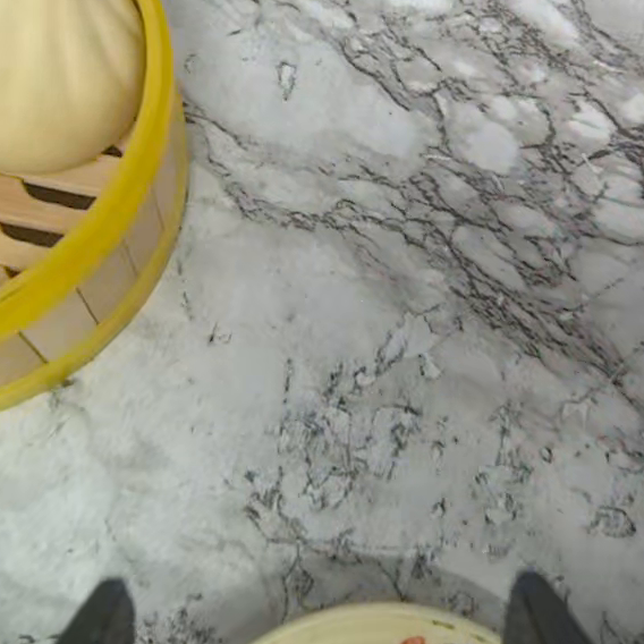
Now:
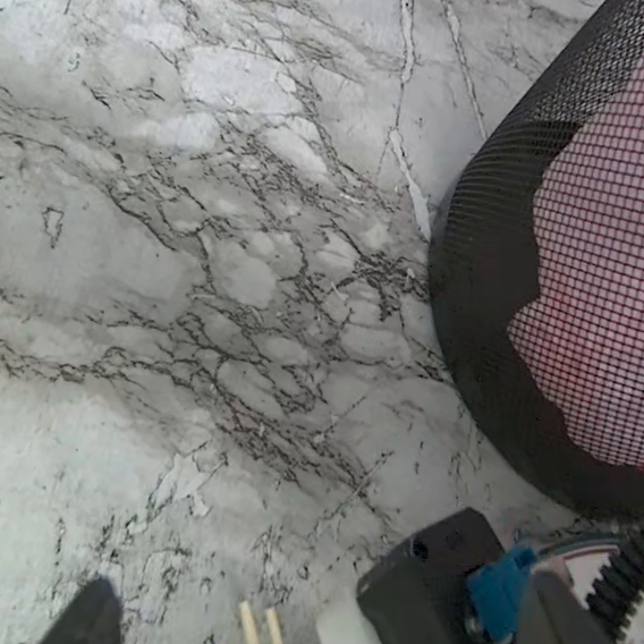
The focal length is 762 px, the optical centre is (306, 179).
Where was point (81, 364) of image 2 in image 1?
[311, 213]
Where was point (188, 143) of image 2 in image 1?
[424, 4]
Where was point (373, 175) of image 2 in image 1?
[634, 42]
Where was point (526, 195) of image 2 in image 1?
out of view
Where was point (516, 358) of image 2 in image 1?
out of view
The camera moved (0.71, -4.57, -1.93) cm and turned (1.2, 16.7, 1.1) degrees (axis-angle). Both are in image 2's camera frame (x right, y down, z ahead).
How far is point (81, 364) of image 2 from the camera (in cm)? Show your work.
Same point in image 1: (311, 213)
Lens distortion: small, but non-square pixels can throw off triangulation
Estimated depth ≈ 27.9 cm
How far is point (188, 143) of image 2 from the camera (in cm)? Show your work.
Same point in image 1: (424, 4)
Lens distortion: small, but non-square pixels can throw off triangulation
Estimated depth ≈ 33.3 cm
